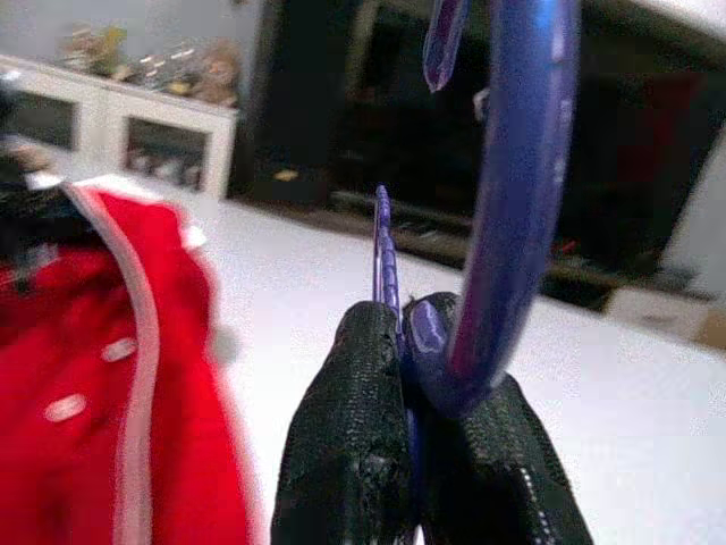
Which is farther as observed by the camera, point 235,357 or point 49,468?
point 235,357

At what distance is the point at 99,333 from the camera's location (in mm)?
264

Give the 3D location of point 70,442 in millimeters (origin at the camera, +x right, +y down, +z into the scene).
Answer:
(-137, 81, 215)

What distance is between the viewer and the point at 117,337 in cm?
26.0

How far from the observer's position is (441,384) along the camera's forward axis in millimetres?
63

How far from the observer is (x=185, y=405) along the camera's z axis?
0.731 feet

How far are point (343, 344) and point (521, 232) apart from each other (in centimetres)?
3.3

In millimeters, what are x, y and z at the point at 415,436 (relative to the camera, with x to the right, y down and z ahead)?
(8, 25, 68)

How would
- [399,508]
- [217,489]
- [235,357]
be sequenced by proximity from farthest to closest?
[235,357] > [217,489] > [399,508]

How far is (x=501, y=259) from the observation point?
0.069 metres

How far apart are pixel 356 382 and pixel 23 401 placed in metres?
0.244

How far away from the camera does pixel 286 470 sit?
0.202ft

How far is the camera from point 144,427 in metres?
0.212

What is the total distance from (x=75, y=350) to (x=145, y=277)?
2.12 inches

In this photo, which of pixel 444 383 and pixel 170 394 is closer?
pixel 444 383

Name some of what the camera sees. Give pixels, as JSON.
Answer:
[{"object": "hanger", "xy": [498, 203]}]

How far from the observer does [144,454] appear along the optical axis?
0.669 ft
